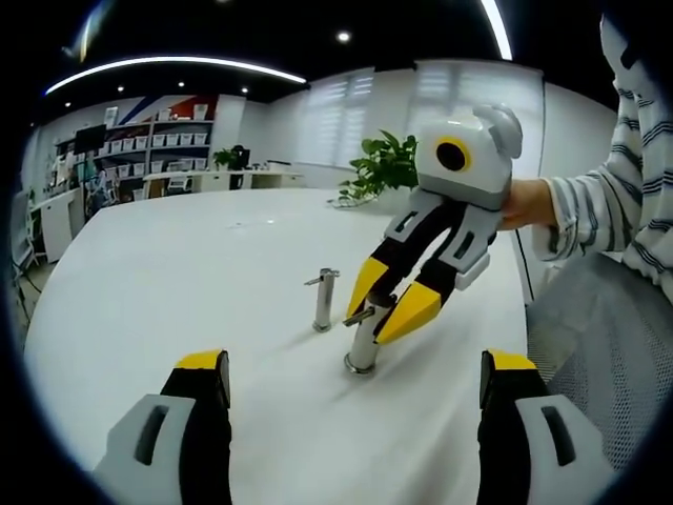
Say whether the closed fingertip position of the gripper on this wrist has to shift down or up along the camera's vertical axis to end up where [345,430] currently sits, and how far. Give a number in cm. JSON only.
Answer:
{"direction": "down", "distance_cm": 5.6}

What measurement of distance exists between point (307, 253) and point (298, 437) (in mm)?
306

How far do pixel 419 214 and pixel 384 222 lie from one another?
564 mm

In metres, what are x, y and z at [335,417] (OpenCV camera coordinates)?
(-0.011, 0.110, 0.125)

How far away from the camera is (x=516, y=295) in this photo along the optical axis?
36.1cm

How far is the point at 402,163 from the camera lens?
2.547 ft

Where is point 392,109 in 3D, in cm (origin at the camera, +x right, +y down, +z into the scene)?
(55.2, -201.1, 252.3)

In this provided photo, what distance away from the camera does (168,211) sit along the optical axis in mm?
489

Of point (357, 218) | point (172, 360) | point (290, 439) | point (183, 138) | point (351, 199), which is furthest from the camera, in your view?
point (183, 138)

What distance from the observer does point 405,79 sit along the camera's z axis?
2.28 meters

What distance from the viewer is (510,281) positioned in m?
0.43

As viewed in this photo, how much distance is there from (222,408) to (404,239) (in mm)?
154

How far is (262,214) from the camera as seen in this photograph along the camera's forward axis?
1.930ft

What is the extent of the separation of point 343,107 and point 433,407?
12.692ft

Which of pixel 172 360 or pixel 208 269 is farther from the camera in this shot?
pixel 208 269

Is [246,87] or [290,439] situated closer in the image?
[290,439]

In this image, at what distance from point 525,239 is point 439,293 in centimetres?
248.7

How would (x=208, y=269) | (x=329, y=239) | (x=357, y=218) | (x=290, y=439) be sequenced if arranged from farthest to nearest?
(x=357, y=218) > (x=329, y=239) > (x=208, y=269) > (x=290, y=439)

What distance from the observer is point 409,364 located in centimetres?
18.3

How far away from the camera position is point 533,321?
26.5cm

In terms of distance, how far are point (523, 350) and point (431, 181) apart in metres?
0.24

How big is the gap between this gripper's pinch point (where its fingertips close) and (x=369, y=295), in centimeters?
4.6

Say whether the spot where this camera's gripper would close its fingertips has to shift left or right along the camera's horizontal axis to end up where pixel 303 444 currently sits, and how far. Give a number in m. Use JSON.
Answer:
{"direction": "left", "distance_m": 0.034}

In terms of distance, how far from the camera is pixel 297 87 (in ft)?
11.79

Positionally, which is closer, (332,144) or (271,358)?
(271,358)

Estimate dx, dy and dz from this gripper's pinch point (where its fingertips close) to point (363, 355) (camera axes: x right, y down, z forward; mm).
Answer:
(5, 14, 40)

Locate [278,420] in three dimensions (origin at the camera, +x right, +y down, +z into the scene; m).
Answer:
(-0.049, 0.108, 0.113)
